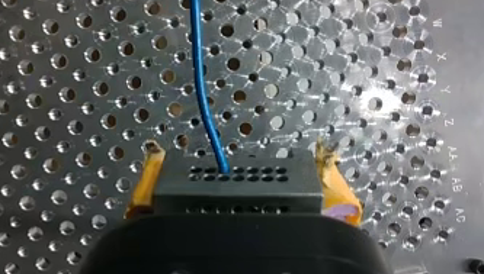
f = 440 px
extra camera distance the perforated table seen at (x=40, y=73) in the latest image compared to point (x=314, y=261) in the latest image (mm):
191
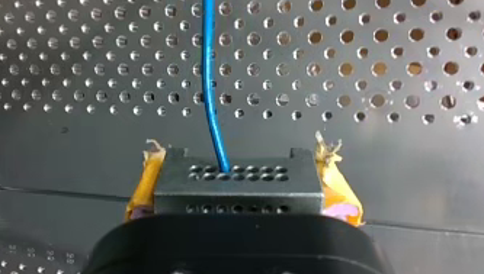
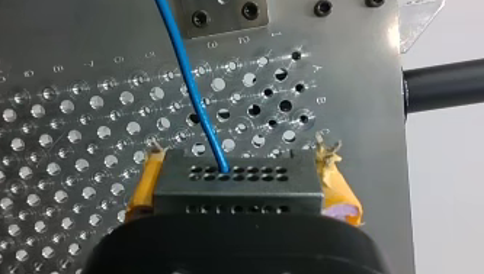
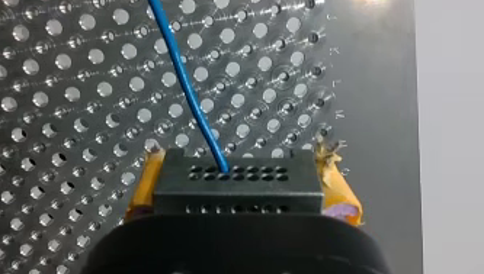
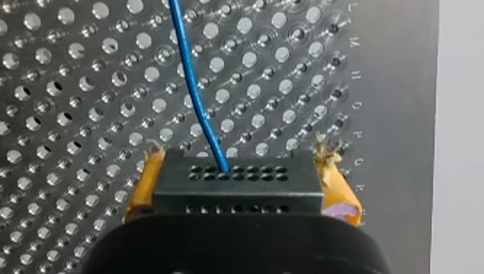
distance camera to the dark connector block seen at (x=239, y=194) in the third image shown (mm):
107
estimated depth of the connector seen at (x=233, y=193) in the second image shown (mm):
108
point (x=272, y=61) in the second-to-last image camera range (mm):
301
